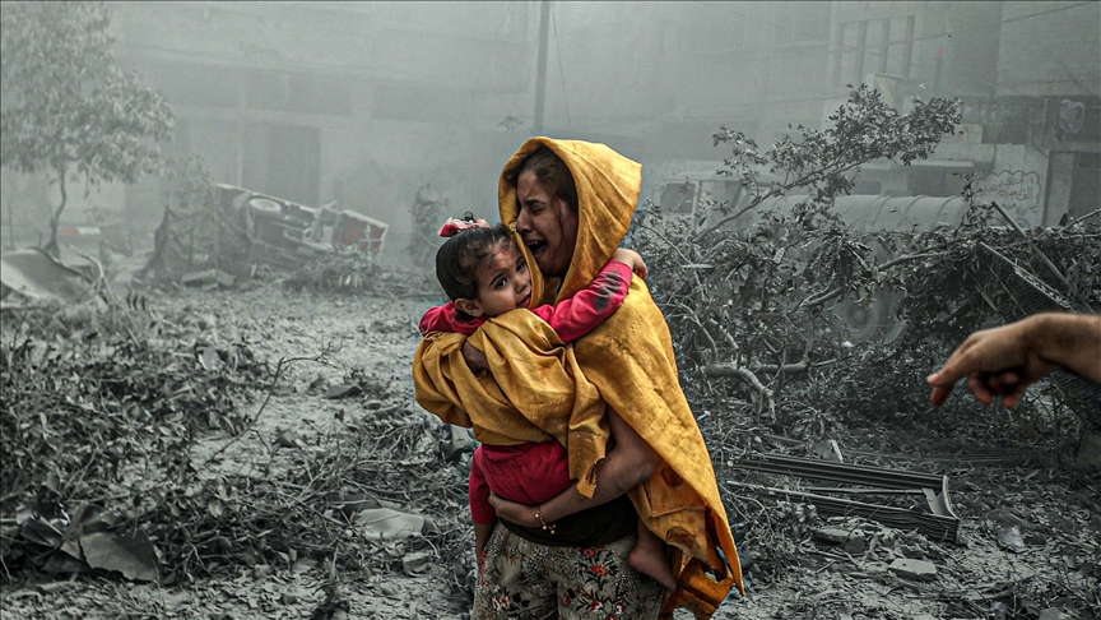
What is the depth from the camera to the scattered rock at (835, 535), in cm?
399.8
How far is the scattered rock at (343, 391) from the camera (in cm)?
668.0
